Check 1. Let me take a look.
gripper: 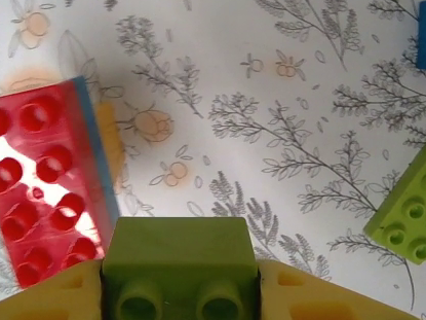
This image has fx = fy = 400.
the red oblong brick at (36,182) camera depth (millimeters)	119
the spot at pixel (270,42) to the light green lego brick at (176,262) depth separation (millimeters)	108
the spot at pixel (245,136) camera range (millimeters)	202
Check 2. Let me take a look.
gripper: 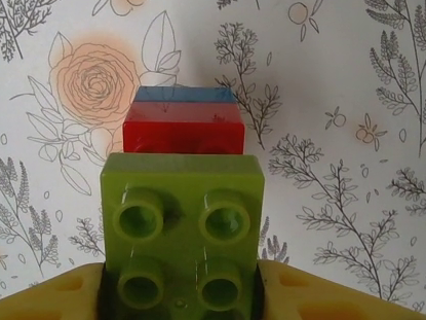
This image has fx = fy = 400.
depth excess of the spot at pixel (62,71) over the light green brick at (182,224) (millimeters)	87
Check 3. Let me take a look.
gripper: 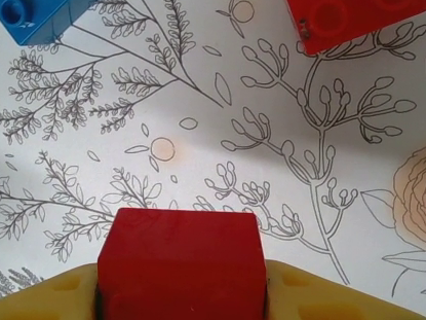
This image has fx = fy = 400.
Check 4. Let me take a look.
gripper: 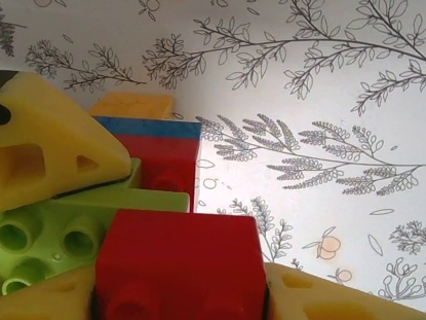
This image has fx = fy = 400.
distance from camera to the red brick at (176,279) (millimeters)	77
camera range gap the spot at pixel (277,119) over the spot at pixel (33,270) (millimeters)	93
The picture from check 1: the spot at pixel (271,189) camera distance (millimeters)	211
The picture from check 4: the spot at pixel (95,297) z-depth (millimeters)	79
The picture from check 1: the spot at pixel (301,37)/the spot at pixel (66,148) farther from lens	spot at pixel (301,37)
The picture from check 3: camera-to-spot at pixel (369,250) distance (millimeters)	145
